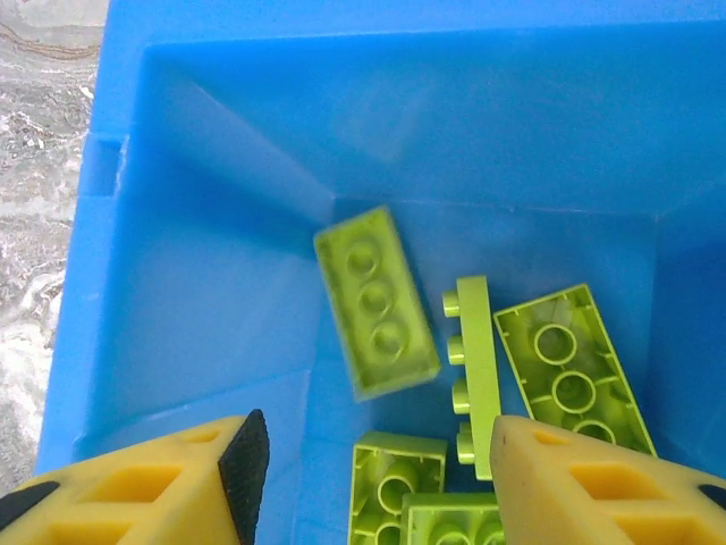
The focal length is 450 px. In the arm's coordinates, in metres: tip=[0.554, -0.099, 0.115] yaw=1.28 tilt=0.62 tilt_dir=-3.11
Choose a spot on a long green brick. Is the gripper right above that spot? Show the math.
Long green brick: at (474, 394)
Where the gripper would land: (422, 391)
Gap right in the image ≈ 0.020 m
Gap up in the image ≈ 0.004 m
Image right, in the arm's axes = (cos(yaw), sin(yaw)) = (cos(1.28), sin(1.28)) = (0.287, 0.958)
Image up, in the arm's axes = (-sin(yaw), cos(yaw)) = (-0.958, 0.287)
Move = gap right × image right + gap up × image up = 0.020 × (0.287, 0.958) + 0.004 × (-0.958, 0.287) = (0.002, 0.020) m
Goal = tip + move = (0.554, -0.099) + (0.002, 0.020) = (0.556, -0.079) m
Distance to move = √(0.002² + 0.020²) = 0.02010 m
Lined up (within 0.02 m)? 0.02010 ≥ 0.02, so no
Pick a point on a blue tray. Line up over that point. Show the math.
Blue tray: at (546, 158)
Where the gripper would land: (422, 391)
Gap right in the image ≈ 0.041 m
Gap up in the image ≈ 0.069 m
Image right, in the arm's axes = (cos(yaw), sin(yaw)) = (cos(1.28), sin(1.28)) = (0.287, 0.958)
Image up, in the arm's axes = (-sin(yaw), cos(yaw)) = (-0.958, 0.287)
Move = gap right × image right + gap up × image up = 0.041 × (0.287, 0.958) + 0.069 × (-0.958, 0.287) = (-0.054, 0.059) m
Goal = tip + move = (0.554, -0.099) + (-0.054, 0.059) = (0.500, -0.040) m
Distance to move = √((-0.054)² + 0.059²) = 0.080 m
Lined up to begin with (within 0.02 m)? 0.080 ≥ 0.02, so no
